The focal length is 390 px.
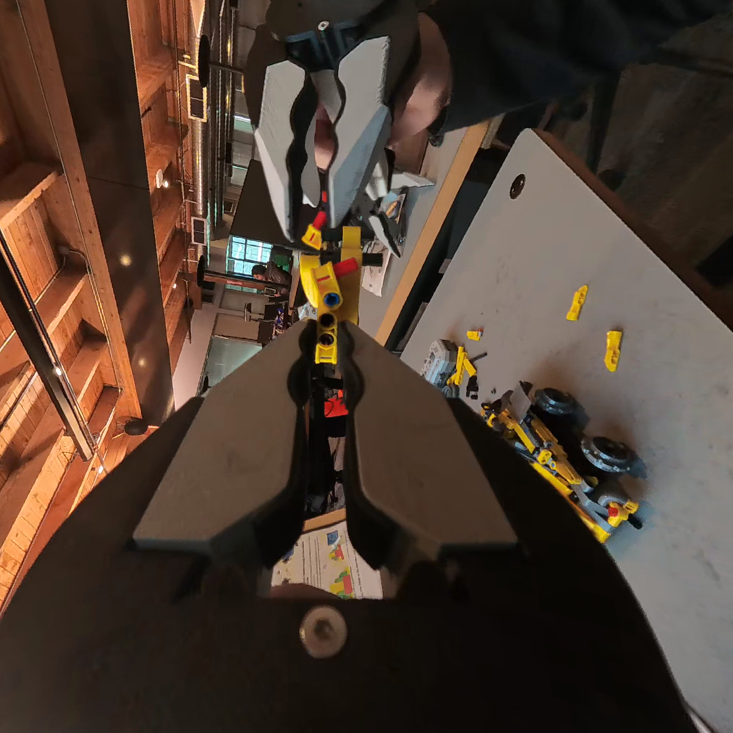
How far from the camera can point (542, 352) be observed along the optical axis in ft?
1.628

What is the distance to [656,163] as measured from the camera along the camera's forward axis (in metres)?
1.185

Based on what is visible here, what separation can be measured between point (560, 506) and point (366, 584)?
69.7cm

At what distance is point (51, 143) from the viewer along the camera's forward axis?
3362 millimetres

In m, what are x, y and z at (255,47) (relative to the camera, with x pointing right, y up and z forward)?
(-0.063, 0.177, 0.208)

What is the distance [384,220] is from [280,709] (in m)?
0.816

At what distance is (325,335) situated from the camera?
13.8 cm

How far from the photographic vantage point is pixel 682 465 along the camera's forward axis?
331mm

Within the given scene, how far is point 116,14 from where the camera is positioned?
109.84 inches

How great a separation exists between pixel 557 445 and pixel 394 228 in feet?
1.859

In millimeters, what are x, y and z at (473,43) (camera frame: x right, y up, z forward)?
(67, 208, 256)

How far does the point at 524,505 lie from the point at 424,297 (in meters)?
0.871

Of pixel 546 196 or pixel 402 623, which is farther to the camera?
pixel 546 196

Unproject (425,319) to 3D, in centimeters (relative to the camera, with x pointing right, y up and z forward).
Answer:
(12.2, 10.2, 85.8)

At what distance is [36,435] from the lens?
420.3cm

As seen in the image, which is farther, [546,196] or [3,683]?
[546,196]

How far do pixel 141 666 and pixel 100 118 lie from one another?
462.9 cm

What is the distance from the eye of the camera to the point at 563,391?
455mm

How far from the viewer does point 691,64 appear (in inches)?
38.84

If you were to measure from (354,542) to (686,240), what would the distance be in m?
1.330
